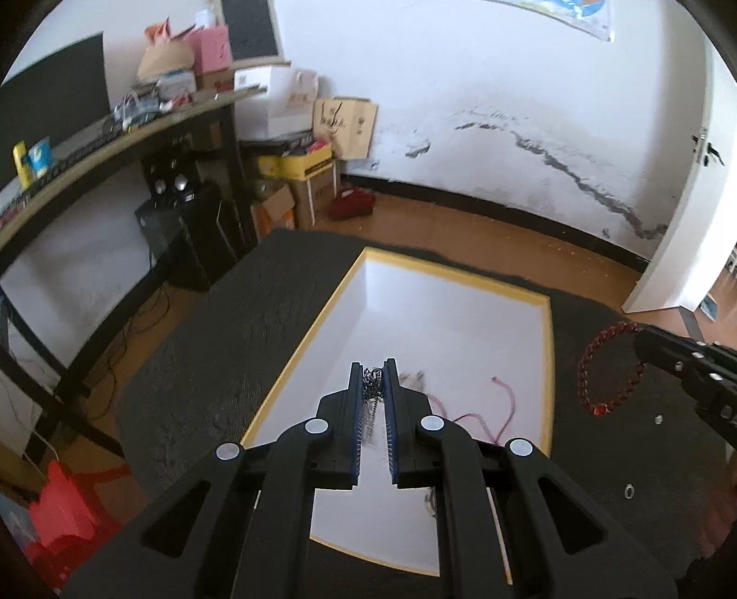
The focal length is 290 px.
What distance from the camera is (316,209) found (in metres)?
1.402

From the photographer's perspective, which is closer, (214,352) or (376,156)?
(214,352)

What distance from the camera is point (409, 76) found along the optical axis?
113.1cm

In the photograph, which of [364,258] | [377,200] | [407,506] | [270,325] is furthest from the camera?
[377,200]

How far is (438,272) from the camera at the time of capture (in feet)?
1.110

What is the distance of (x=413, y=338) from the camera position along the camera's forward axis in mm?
391

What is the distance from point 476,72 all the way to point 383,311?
53.89 inches

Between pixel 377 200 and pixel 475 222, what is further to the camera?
pixel 377 200

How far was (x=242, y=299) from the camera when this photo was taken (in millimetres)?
447

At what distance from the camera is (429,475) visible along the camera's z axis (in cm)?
6.4

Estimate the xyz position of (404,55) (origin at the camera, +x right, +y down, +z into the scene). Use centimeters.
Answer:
(18.4, -123.8, 104.8)

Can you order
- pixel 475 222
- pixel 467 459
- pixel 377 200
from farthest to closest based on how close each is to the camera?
pixel 377 200 > pixel 475 222 > pixel 467 459

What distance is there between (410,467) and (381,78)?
1646mm

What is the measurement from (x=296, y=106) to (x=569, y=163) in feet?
4.703

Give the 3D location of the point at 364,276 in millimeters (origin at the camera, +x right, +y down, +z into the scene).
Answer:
(-6, -31, 381)

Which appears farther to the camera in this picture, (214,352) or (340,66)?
(340,66)

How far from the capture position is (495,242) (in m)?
1.366

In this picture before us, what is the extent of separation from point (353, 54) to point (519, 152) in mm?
1038

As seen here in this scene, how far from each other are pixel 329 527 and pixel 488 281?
1.074 feet

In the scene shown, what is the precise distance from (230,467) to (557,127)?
1662 millimetres

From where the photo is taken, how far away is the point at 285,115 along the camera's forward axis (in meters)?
1.069

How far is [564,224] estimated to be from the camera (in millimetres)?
1344

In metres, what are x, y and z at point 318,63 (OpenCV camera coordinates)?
(-0.285, -1.333, 1.188)
